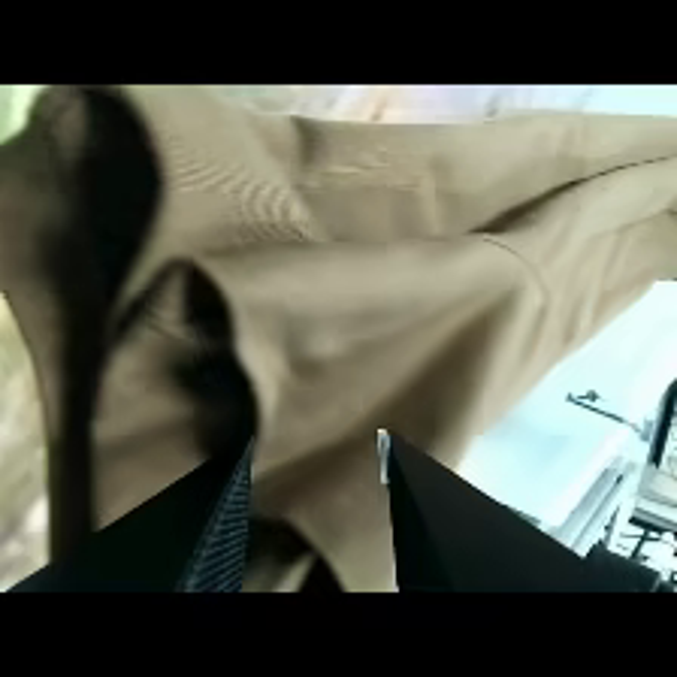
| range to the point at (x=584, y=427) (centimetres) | 70.0 |
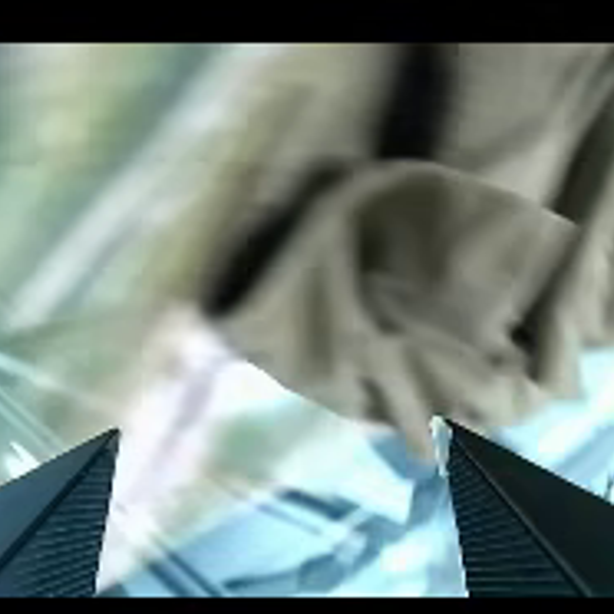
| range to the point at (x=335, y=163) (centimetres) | 27.9 |
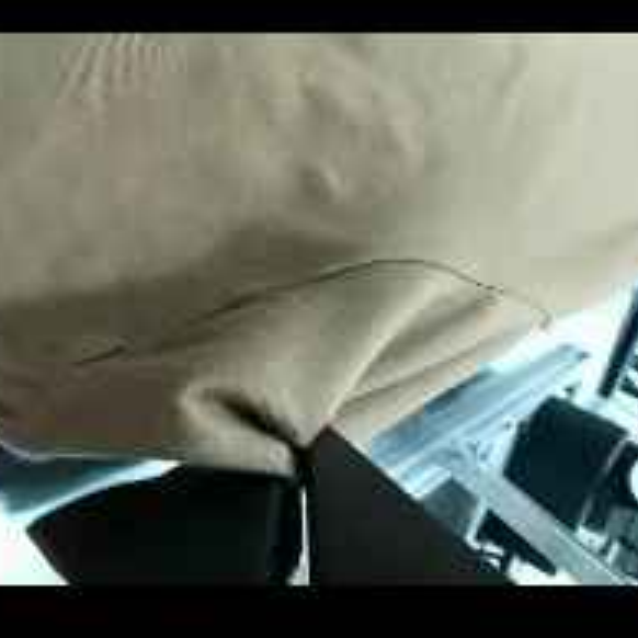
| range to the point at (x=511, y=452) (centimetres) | 63.9 |
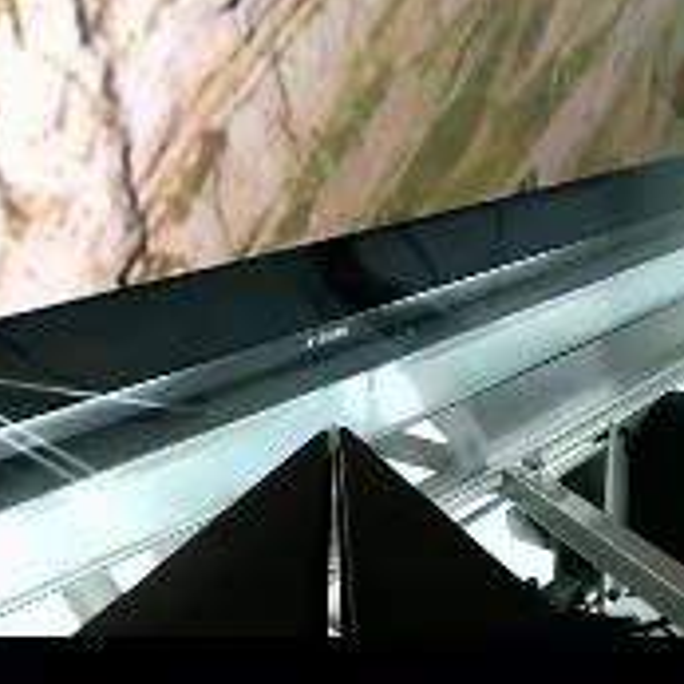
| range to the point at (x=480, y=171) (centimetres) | 52.3 |
